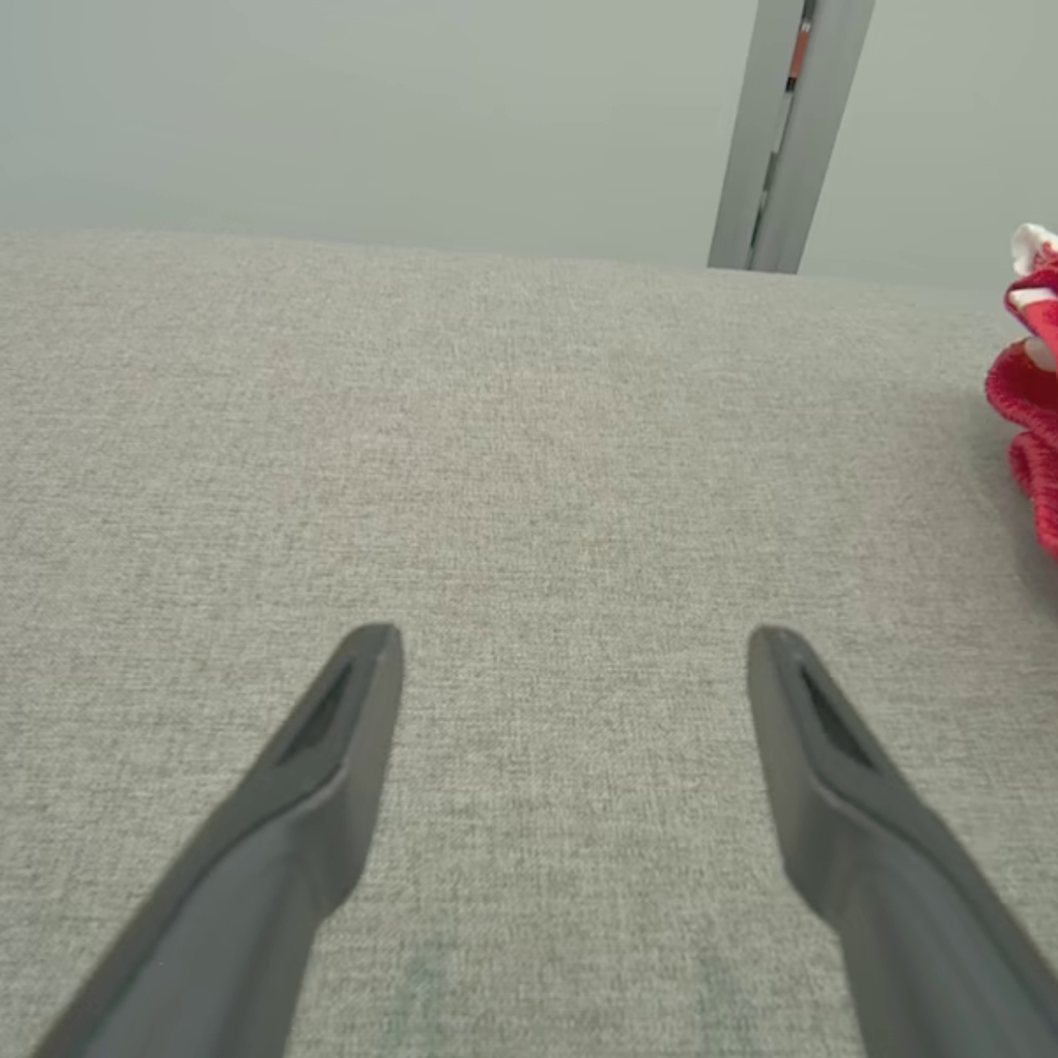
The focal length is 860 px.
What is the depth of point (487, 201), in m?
0.63
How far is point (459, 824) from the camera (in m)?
0.16
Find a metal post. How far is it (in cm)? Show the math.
Location: (787, 122)
Edges: (734, 121), (834, 142)
Span in pixels = sqrt((834 - 734)^2 + (142 - 121)^2) = 102 px
Actual span: about 7.6 cm
Distance = focal length * actual span / span in pixels = 860 * 7.6 / 102 = 64.1 cm
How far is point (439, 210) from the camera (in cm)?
63.3
